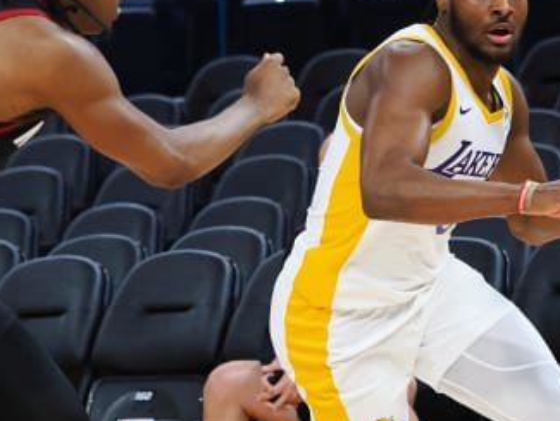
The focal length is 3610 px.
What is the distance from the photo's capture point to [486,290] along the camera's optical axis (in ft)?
32.4

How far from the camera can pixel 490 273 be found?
13404mm

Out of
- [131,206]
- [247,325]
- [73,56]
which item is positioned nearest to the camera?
[73,56]

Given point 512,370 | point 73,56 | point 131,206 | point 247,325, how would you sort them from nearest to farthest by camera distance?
1. point 73,56
2. point 512,370
3. point 247,325
4. point 131,206

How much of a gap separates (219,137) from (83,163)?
11028 mm

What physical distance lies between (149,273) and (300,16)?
28.0 feet

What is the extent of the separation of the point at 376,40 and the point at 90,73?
14.6 m

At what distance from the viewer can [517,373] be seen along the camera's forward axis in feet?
30.7

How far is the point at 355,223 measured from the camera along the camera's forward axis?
955 centimetres

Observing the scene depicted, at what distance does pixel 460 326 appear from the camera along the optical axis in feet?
31.4

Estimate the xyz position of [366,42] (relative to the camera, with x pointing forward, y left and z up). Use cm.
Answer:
(2266, -54, 106)

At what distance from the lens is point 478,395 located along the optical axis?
9534mm

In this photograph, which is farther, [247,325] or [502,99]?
[247,325]

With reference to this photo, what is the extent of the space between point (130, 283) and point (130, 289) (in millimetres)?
51

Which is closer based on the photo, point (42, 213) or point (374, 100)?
point (374, 100)

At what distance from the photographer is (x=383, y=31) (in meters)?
22.4

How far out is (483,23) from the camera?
30.8 feet

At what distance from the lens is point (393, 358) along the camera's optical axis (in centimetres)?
955

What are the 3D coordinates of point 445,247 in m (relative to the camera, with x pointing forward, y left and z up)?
(9.87, -0.45, -0.10)

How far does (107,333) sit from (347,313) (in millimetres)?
5034

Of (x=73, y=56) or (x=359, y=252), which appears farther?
(x=359, y=252)

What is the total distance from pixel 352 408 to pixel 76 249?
22.3 ft

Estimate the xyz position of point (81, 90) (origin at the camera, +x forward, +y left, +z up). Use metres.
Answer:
(8.01, 0.44, 0.27)
